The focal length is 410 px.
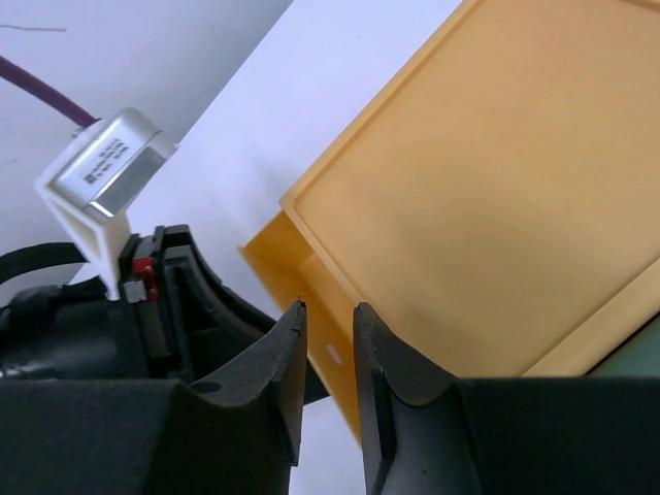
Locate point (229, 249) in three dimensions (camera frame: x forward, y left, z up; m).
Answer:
(0.387, 0.103, 0.003)

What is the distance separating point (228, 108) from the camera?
1.511 feet

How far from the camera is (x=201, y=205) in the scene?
16.96 inches

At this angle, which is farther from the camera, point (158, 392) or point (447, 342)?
point (447, 342)

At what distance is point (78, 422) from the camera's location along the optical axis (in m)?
0.032

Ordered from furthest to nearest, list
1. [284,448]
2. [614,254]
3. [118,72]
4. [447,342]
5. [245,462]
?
[118,72]
[447,342]
[614,254]
[284,448]
[245,462]

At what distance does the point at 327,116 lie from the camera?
373mm

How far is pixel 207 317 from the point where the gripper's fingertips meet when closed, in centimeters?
7.0

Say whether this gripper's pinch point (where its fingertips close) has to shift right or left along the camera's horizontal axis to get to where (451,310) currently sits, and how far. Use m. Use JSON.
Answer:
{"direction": "right", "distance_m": 0.055}

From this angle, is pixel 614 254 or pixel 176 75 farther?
pixel 176 75

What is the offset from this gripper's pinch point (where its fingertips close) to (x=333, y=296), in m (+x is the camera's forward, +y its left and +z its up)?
(0.141, 0.000, -0.010)

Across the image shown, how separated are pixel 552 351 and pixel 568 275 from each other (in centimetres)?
3.2

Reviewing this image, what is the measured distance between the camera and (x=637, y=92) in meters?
0.175

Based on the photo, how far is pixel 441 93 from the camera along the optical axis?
22.8cm

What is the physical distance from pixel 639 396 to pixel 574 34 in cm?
22.4

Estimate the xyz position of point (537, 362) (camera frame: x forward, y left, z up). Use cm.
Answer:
(16.3, -8.1, -4.5)

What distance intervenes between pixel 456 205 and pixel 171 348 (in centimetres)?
15.0

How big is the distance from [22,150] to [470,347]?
54.8cm

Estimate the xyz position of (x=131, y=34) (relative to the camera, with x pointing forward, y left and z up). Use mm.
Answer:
(453, 233, 246)

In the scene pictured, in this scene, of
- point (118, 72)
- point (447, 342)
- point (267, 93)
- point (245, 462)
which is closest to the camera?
point (245, 462)

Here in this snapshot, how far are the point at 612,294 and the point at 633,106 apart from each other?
84 mm

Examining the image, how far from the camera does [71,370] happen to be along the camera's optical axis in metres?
0.173

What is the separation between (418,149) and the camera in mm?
225

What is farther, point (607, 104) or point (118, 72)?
point (118, 72)

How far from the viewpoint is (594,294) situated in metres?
0.160

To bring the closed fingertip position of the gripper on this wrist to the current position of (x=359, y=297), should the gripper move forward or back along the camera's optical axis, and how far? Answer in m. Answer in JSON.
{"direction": "forward", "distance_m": 0.066}

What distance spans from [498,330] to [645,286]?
5.6 centimetres
